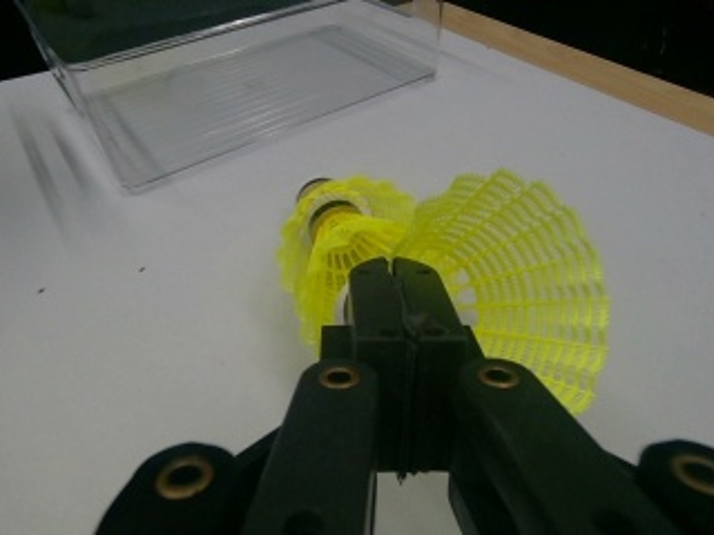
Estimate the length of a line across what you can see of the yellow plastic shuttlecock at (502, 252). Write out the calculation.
True span ≈ 7.7 cm
Edge pixels: (447, 192), (601, 361)
Span in the image = √((601 - 447)² + (361 - 192)²) = 229 px
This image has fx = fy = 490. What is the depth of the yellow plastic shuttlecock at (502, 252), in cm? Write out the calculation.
Distance = focal length · true span / span in the image = 490 · 7.7 / 229 = 16.5 cm
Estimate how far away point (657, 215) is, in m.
0.257
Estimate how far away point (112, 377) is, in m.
0.199
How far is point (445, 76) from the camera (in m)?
0.385
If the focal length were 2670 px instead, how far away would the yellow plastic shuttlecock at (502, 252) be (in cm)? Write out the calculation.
Distance = focal length · true span / span in the image = 2670 · 7.7 / 229 = 89.8 cm
